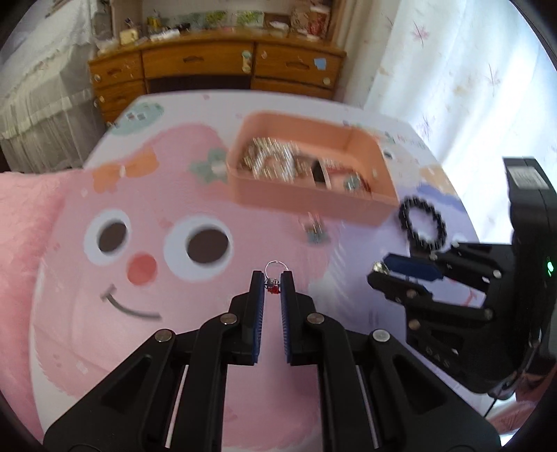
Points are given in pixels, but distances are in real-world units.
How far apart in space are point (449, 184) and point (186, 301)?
479mm

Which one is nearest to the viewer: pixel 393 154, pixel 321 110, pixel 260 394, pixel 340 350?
pixel 340 350

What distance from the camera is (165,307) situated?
159 mm

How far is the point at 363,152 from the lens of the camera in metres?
0.279

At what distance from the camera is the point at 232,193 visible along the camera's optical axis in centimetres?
22.5

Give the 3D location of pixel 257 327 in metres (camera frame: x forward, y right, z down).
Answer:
(0.072, -0.006, 0.040)

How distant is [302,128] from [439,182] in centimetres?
28.5

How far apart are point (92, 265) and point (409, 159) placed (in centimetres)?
50.7

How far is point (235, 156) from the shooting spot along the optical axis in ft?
0.714

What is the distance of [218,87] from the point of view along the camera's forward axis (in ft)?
2.521

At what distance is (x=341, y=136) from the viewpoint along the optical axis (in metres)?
0.281

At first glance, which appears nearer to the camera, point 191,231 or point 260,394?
point 260,394

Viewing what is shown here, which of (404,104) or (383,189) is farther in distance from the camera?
(404,104)

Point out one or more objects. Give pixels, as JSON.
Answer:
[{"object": "ring", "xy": [276, 269]}]

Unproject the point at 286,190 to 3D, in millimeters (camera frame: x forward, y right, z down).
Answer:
(203, 12, -27)

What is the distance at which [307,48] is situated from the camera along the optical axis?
0.614 m

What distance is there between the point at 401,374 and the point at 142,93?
1.149m

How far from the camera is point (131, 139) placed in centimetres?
27.7
